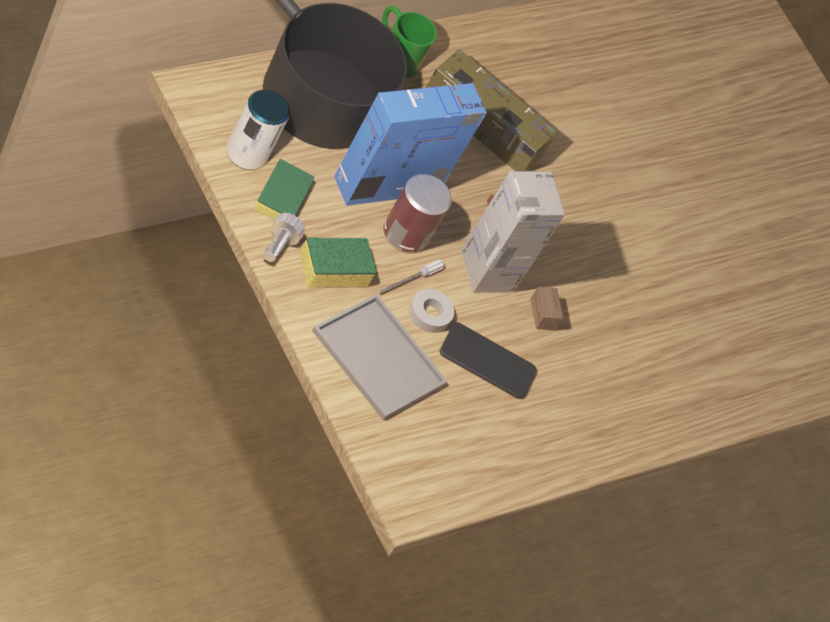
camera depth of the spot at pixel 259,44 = 4.67m
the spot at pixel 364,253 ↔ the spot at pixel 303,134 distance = 0.24m
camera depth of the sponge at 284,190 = 4.01m
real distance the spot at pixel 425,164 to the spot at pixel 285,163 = 0.21m
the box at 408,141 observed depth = 3.97m
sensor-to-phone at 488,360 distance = 3.99m
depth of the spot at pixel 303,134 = 4.10m
